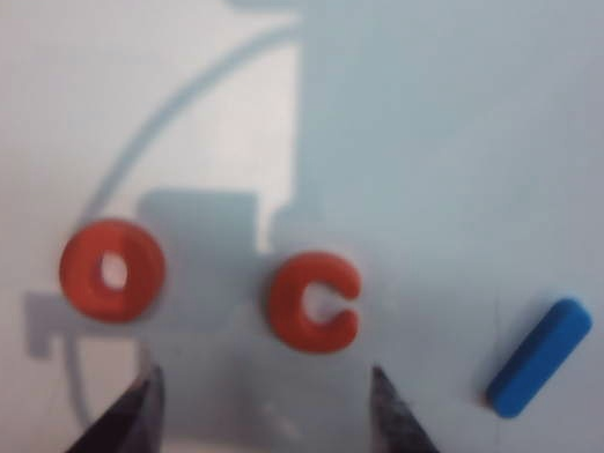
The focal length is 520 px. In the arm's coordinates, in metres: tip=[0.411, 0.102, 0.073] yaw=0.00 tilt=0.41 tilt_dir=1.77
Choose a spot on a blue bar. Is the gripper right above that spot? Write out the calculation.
Blue bar: at (566, 325)
Spot straight below the gripper: (289, 311)
Error right in the picture ~ 0.063 m
Error up in the picture ~ 0.000 m
Picture right, in the arm's axes = (cos(yaw), sin(yaw)) = (cos(0.00), sin(0.00)) = (1.000, 0.000)
Picture up, in the arm's axes = (-sin(yaw), cos(yaw)) = (0.000, 1.000)
Move = error right * picture right + error up * picture up = 0.063 * (1.000, 0.000) + 0.000 * (0.000, 1.000) = (0.063, 0.000) m
Goal = tip + move = (0.411, 0.102) + (0.063, 0.000) = (0.474, 0.102) m
Length of the move = sqrt(0.063**2 + 0.000**2) = 0.063 m
Lined up (within 0.02 m)? 0.063 >= 0.02, so no
